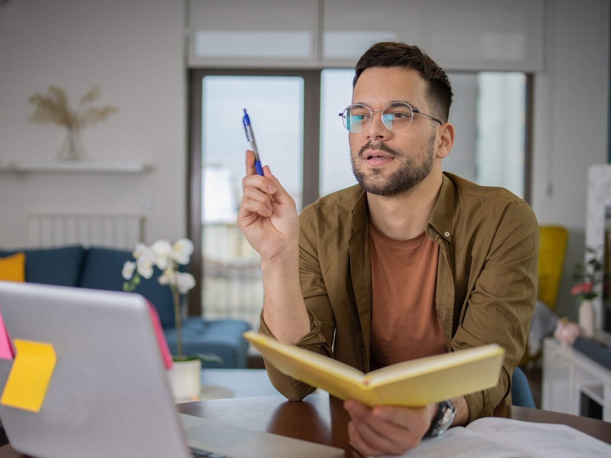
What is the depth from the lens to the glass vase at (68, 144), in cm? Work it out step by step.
Opposite edges: (70, 127), (68, 161)
Physical size across the line of sight ~ 23.5 cm
Apparent size = sqrt((70 - 68)**2 + (161 - 127)**2) = 34 px
Focal length ~ 650 px
Depth = focal length * physical size / apparent size = 650 * 23.5 / 34 = 449.3 cm
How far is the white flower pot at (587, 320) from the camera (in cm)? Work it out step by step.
Opposite edges: (586, 299), (586, 336)
Physical size across the line of sight ~ 18.8 cm
Apparent size = 336 - 299 = 37 px
Depth = focal length * physical size / apparent size = 650 * 18.8 / 37 = 330.3 cm
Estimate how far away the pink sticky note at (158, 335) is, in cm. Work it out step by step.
Opposite edges: (149, 301), (170, 368)
Physical size across the line of sight ~ 6.2 cm
Apparent size = sqrt((170 - 149)**2 + (368 - 301)**2) = 70 px
Depth = focal length * physical size / apparent size = 650 * 6.2 / 70 = 57.6 cm
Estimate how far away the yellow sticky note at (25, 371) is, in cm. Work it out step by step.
Opposite edges: (38, 341), (22, 409)
Physical size across the line of sight ~ 7.3 cm
Apparent size = sqrt((38 - 22)**2 + (409 - 341)**2) = 70 px
Depth = focal length * physical size / apparent size = 650 * 7.3 / 70 = 67.8 cm
